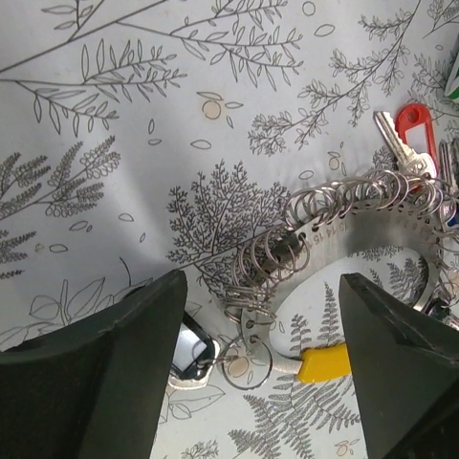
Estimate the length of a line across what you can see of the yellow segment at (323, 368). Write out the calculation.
True span ≈ 1.7 cm
Edge pixels: (320, 349), (325, 380)
Apparent span = √((325 − 320)² + (380 − 349)²) = 31 px
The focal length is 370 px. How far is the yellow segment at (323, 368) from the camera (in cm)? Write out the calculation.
Depth = focal length × true span / apparent span = 370 × 1.7 / 31 = 20.3 cm
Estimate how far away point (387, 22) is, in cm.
17.7
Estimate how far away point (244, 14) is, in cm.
14.4
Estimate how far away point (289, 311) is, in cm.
18.1
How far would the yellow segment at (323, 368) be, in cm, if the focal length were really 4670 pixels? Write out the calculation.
Depth = focal length × true span / apparent span = 4670 × 1.7 / 31 = 256.1 cm
